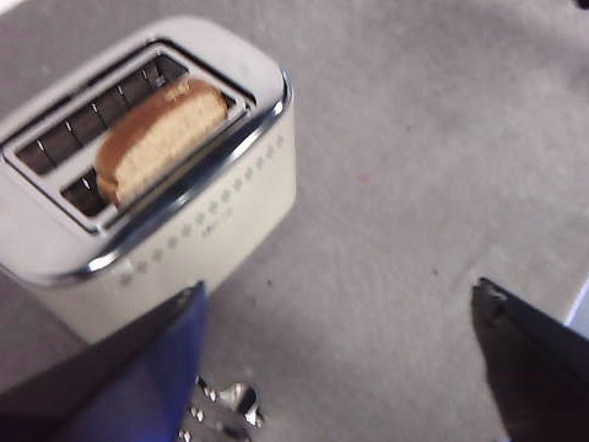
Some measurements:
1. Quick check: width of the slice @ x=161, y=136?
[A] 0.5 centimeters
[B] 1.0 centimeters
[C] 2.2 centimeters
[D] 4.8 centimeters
D
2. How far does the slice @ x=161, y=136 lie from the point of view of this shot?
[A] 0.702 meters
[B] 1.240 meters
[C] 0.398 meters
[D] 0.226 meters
C
